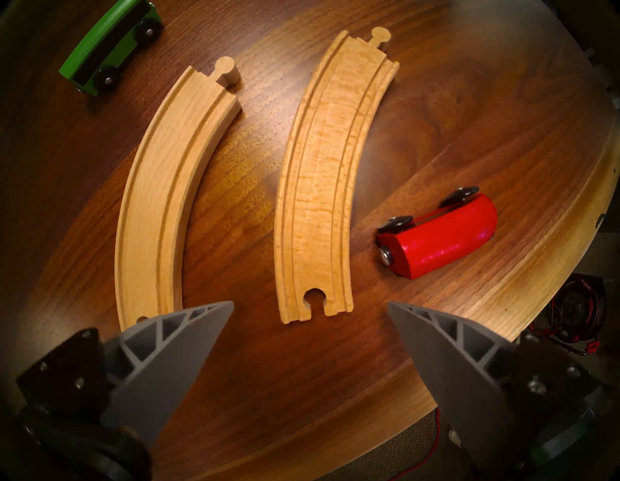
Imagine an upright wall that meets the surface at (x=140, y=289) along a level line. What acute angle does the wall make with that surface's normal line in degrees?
2
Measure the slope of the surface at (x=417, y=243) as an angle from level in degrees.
16
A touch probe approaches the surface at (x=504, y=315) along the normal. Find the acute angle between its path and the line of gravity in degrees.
0
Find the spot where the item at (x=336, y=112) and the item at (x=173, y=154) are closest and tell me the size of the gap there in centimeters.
3.3
